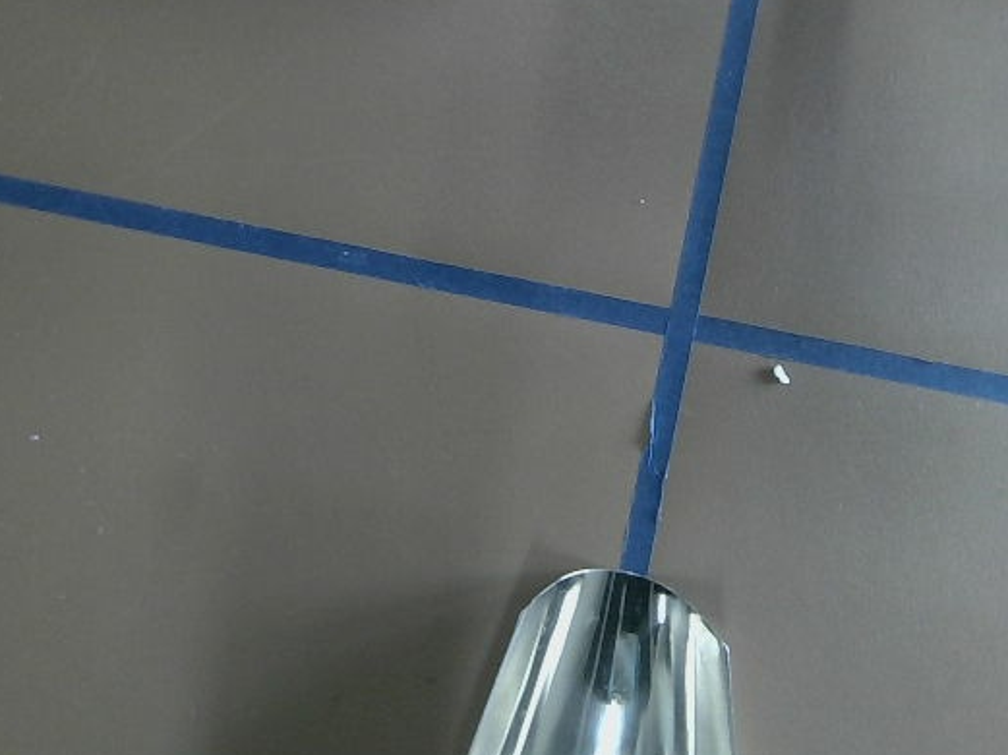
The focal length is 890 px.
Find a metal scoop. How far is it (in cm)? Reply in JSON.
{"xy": [612, 684], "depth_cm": 29.2}
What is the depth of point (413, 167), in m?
0.32
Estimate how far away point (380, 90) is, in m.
0.32
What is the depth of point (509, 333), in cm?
31.8
